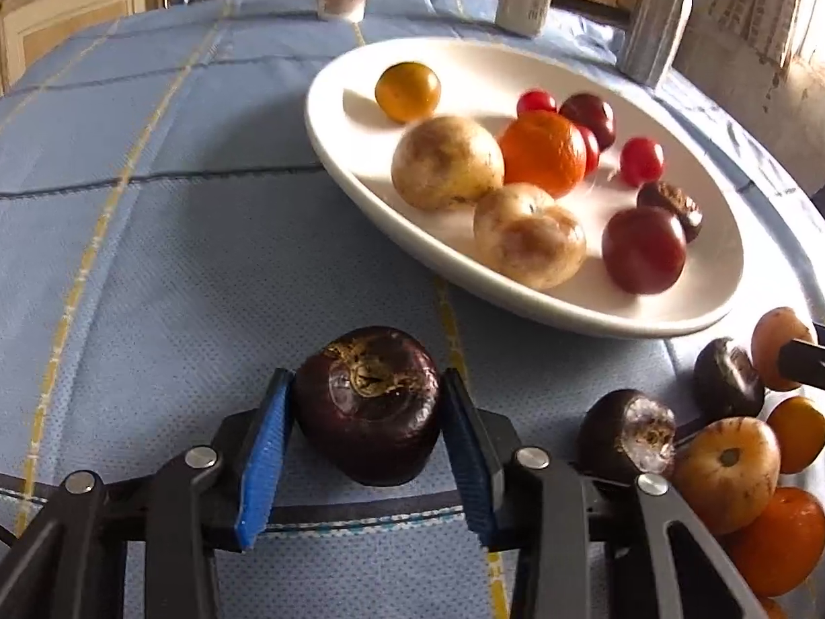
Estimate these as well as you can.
Q: I need to know whether the dark purple fruit at [365, 397] is too wide for fingers that open to 6.5 cm. Is it?
a. Yes
b. No
A: b
Q: For horizontal centring in the photo, must the red fruit at [585, 109] travel left or right?
a. right
b. left
A: b
Q: Determine whether the dark purple fruit at [365, 397] is down or up from the small red tomato at [641, 155] in the image.
a. down
b. up
A: a
Q: To get the white plate at [354, 139] onto the dark purple fruit at [365, 397], is the required image direction down or up?
a. up
b. down
A: b
Q: Left or right: which way does the white plate at [354, 139] travel to reach the small red tomato at [641, 155] in this shot?
a. left
b. right
A: b
Q: Seen from the wrist camera, is moving the red fruit at [585, 109] toward the dark purple fruit at [365, 397] a move to the right or to the left?
a. left
b. right
A: a
